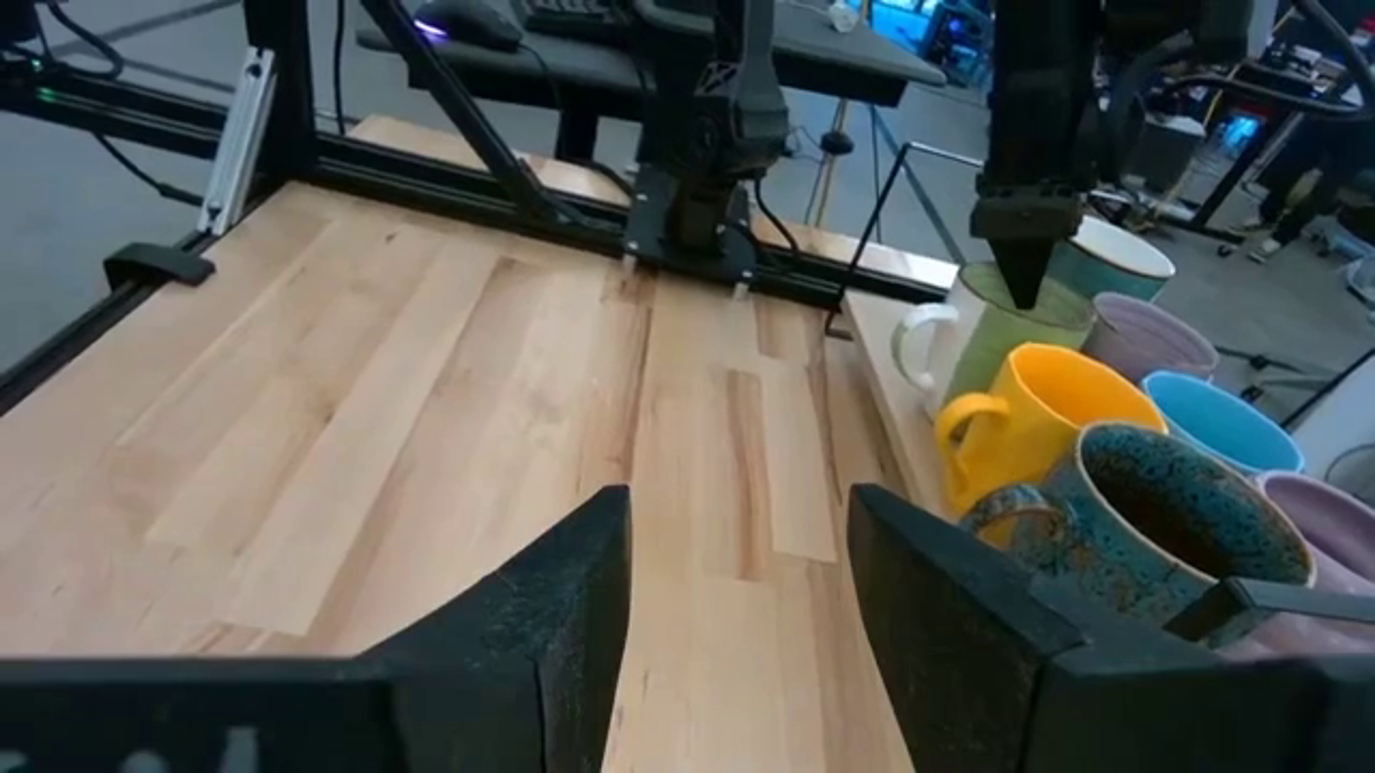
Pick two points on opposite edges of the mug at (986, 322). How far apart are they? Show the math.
Real size ≈ 12.4 cm
Edge pixels: (899, 366), (1063, 285)
Size in pixels = √((1063 − 899)² + (366 − 285)²) = 183 px
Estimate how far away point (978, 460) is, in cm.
40.1
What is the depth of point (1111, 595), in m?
0.29
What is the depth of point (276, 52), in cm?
54.6
